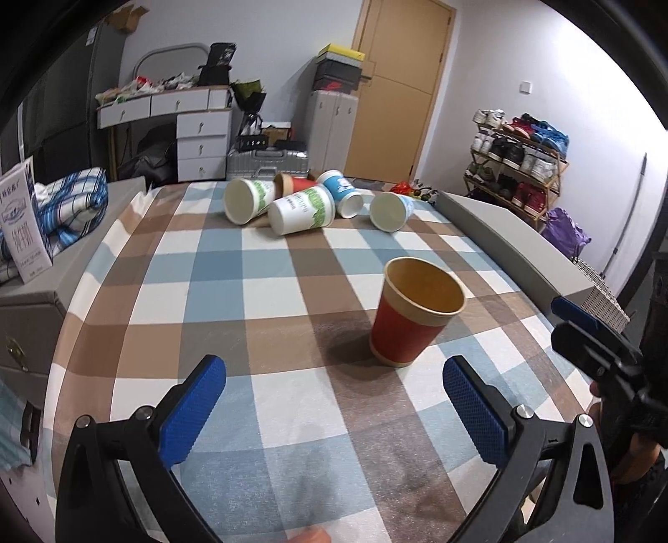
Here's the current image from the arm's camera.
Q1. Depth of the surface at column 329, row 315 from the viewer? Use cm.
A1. 27 cm

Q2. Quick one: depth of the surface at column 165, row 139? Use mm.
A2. 1343 mm

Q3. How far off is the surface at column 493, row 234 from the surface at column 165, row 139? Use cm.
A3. 203 cm

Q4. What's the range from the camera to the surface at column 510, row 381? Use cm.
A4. 23 cm

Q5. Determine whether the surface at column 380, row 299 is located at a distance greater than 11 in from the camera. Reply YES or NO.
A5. NO

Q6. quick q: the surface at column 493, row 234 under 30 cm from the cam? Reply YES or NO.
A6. NO

